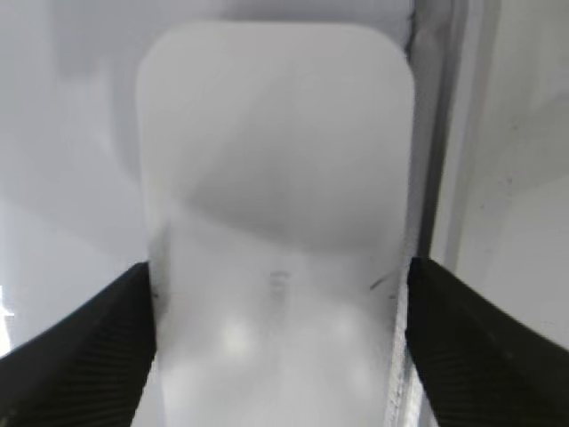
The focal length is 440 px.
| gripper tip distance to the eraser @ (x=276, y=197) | 32 millimetres. |
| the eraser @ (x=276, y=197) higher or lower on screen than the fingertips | Higher. |
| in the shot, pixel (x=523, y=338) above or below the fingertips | Below. |
